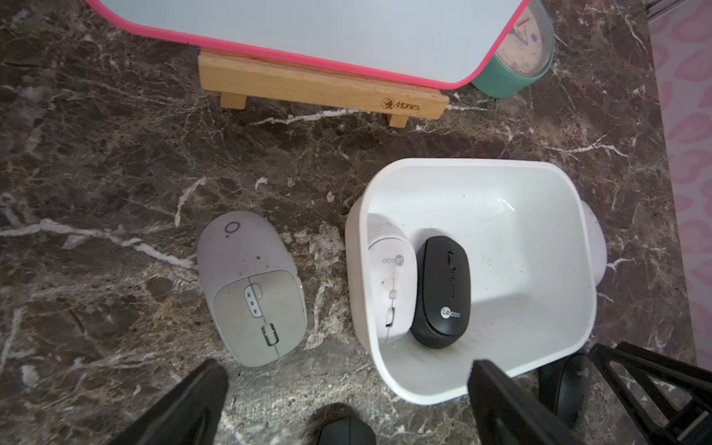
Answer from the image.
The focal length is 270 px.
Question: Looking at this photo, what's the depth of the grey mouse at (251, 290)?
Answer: Around 0.173 metres.

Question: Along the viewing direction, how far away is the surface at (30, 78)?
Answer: Around 0.171 metres.

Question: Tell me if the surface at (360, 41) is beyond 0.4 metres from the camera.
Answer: No.

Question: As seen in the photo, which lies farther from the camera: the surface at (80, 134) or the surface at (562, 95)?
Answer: The surface at (562, 95).

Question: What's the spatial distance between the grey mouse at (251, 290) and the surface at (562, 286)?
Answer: Around 0.298 metres.

